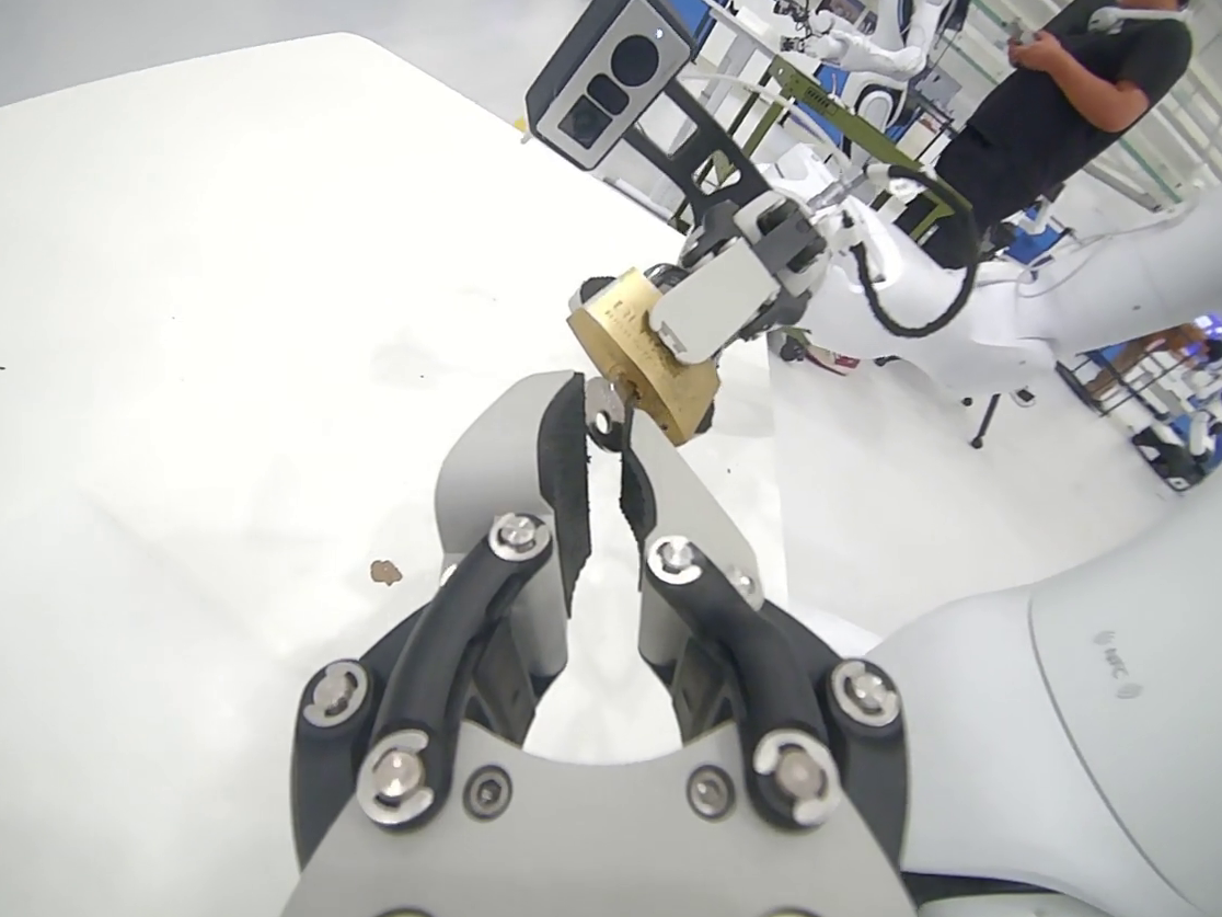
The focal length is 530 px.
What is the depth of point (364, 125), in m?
0.464
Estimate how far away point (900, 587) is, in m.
1.701
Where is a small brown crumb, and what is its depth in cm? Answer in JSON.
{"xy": [385, 569], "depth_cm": 23.9}
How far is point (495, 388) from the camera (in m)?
0.345
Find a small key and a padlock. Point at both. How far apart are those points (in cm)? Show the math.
Small key: at (611, 410), depth ~ 13.0 cm
Padlock: at (640, 356), depth ~ 13.7 cm
Gap in the image plane ~ 1.6 cm
Depth gap = 13.7 - 13.0 = 0.7 cm
Distance = sqrt(gap in the image plane**2 + depth gap**2) = sqrt(1.6**2 + 0.7**2) = 1.7 cm
